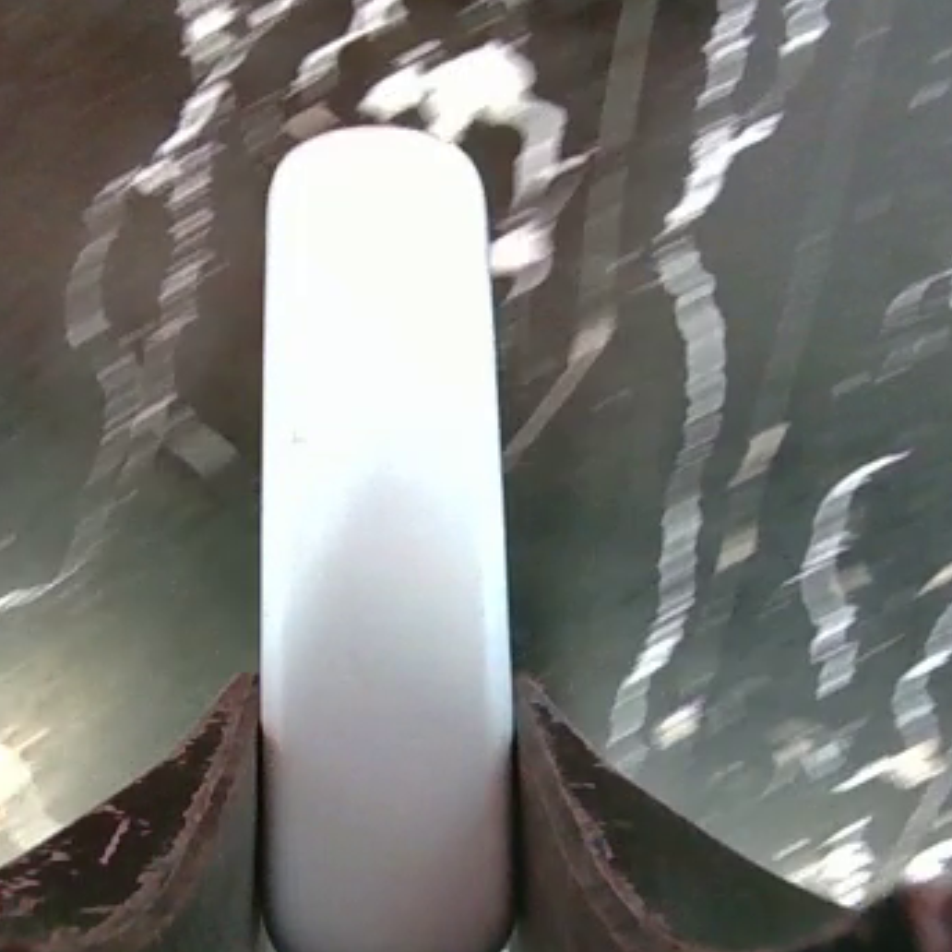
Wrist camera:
The gripper tips — how far from the stapler located at (380, 424) in inches? No need to be exact. Around 2 in.
